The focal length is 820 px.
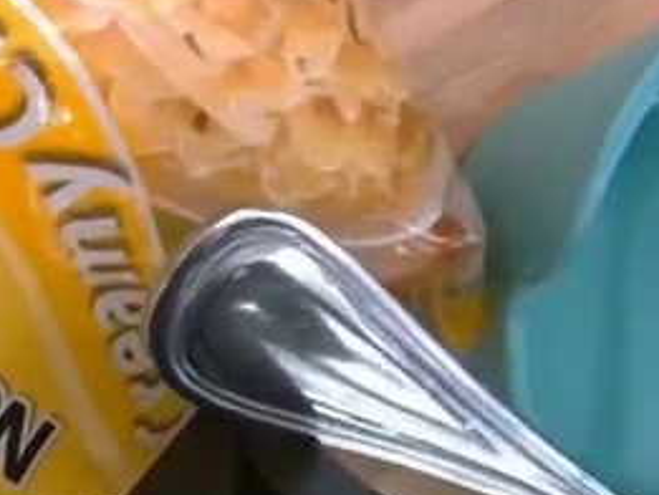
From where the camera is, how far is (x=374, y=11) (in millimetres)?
140

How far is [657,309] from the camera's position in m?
0.159

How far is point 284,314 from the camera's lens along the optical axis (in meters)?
0.096

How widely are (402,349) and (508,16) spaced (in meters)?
0.069

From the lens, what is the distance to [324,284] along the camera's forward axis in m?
0.097

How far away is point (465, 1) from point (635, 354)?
7.0 cm

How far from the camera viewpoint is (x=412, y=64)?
143mm

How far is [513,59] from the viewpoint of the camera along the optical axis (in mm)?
146

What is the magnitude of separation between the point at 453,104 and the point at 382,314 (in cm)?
5.7

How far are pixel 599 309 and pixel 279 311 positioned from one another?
0.265 ft

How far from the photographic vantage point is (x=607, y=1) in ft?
0.488

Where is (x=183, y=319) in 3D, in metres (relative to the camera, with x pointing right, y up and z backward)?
(-0.017, -0.008, -0.094)

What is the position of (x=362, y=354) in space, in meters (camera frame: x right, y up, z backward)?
(0.004, -0.013, -0.100)

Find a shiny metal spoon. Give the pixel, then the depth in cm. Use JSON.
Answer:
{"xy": [364, 390], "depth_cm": 10.1}

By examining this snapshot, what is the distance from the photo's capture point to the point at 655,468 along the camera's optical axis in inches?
6.34
